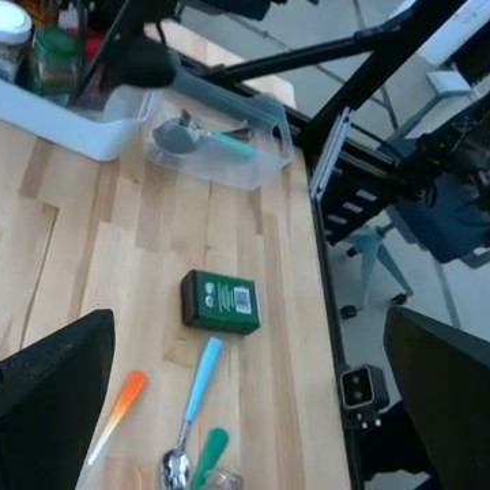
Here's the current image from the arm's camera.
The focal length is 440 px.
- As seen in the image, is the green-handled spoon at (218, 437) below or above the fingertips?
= below
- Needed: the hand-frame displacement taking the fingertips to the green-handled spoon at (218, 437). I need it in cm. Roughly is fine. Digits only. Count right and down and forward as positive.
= (-1, 26, 24)
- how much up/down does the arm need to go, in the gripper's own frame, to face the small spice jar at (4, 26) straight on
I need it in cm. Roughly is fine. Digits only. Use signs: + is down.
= -11
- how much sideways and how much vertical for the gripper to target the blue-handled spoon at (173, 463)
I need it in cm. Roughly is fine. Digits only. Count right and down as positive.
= (-5, 25)
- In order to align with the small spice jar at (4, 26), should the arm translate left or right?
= left
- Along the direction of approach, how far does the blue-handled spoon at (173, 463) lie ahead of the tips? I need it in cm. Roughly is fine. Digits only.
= 20
